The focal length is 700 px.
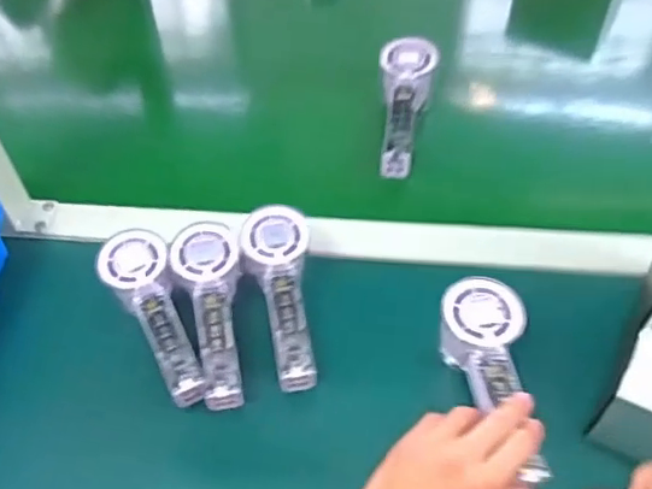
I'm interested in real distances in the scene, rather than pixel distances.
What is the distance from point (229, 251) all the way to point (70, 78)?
2.792 ft

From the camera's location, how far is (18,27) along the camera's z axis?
118.0 centimetres

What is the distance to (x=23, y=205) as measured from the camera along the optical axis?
67.0 centimetres

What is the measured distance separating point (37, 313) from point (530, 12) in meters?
0.829

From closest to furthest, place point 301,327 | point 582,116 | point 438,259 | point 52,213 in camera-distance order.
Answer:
point 301,327, point 438,259, point 52,213, point 582,116

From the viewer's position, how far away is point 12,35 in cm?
118.3

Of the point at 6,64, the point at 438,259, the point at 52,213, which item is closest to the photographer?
the point at 438,259

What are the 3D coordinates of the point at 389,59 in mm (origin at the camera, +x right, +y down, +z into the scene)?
(66, -192, 738)

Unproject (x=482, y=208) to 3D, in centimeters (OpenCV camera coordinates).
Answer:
(27.6, -6.3, 126.6)

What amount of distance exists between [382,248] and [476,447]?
0.212 metres

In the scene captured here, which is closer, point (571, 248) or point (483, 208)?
point (571, 248)

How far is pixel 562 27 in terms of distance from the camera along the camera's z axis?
42.27 inches

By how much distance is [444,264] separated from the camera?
60.8cm

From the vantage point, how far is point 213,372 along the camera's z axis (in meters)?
0.528

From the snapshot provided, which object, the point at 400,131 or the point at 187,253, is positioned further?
the point at 400,131

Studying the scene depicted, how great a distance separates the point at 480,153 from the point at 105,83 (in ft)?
2.306

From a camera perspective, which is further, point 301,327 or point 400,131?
point 400,131

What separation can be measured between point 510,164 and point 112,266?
847mm

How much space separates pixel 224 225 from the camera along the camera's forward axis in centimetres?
59.8

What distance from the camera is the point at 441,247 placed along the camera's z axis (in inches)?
23.94

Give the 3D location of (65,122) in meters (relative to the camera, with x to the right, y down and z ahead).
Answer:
(-0.496, -0.233, 1.296)

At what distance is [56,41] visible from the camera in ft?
3.960

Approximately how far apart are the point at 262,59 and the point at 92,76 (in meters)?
1.629
